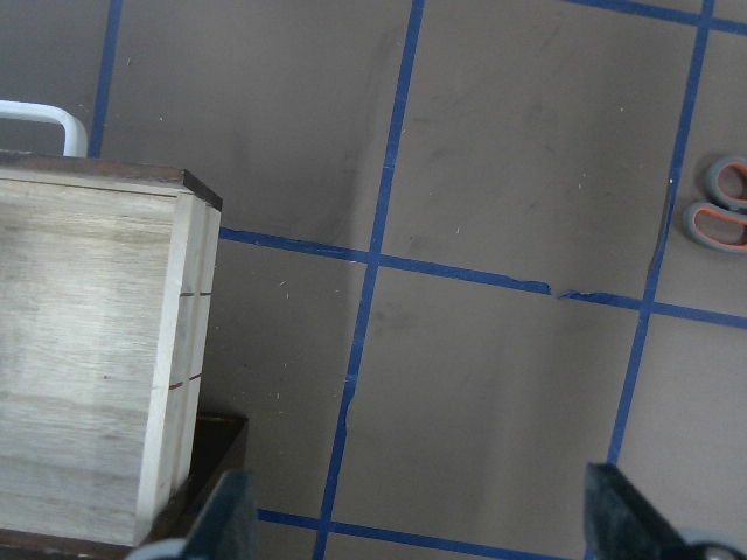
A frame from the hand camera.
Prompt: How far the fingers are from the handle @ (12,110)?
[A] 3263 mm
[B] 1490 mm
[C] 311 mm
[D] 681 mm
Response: [C] 311 mm

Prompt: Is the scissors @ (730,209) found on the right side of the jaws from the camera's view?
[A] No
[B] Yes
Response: [B] Yes

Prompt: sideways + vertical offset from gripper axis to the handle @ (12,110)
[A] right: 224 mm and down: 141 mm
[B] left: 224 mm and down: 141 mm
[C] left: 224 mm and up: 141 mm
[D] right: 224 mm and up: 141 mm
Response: [C] left: 224 mm and up: 141 mm

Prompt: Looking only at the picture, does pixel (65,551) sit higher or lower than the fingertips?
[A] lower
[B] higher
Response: [A] lower

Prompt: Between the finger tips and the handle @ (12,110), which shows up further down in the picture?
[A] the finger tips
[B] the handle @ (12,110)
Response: [A] the finger tips

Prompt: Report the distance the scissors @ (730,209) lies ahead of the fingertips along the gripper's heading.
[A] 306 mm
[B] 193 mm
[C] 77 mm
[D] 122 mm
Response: [A] 306 mm

